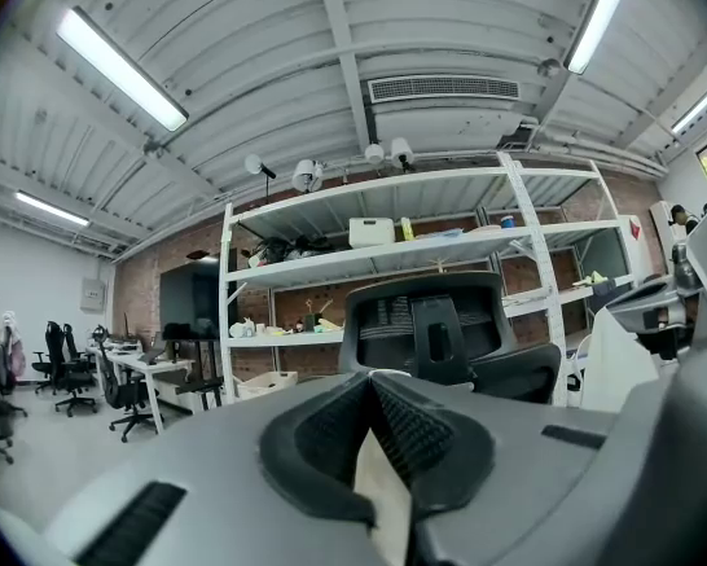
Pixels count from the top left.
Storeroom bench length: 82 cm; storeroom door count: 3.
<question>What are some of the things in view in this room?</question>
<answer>Shelves, office chairs, desks, ceiling lights, a dark screen</answer>
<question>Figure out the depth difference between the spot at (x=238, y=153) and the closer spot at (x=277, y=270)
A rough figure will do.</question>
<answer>0.6 metres</answer>
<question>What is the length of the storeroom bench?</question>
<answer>82 cm</answer>
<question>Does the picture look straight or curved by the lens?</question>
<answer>It looks curved, with the ceiling and shelves bending as through a wide fisheye lens.</answer>
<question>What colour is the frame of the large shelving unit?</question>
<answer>The shelving unit's frame is white.</answer>
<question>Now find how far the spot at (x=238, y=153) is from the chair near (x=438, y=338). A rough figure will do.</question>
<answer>2.5 metres</answer>
